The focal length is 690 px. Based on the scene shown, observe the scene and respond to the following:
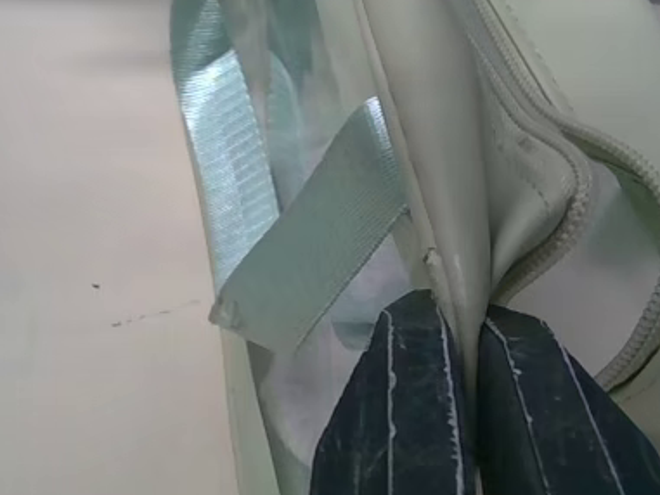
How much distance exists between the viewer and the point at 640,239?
0.331 feet

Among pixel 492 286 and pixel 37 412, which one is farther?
pixel 37 412

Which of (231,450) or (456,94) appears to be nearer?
(456,94)

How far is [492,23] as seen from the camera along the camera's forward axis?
142mm

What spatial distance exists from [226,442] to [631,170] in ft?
0.551

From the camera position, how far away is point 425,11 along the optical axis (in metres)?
0.104

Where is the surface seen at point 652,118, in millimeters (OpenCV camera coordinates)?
(61, -24, 124)

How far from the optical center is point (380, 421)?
0.067 metres

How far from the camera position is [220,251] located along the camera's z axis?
0.657ft

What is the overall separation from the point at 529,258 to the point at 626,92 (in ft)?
0.182

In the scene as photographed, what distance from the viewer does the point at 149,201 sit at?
0.906ft

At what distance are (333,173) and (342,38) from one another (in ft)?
0.077

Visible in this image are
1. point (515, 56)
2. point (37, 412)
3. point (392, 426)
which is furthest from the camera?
point (37, 412)

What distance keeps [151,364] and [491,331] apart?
0.583ft

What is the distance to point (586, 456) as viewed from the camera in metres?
0.062

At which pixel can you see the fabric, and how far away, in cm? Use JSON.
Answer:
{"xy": [444, 156], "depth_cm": 9.5}

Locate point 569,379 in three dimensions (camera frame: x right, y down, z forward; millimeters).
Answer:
(26, 14, 71)

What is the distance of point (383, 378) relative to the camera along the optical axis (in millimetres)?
73
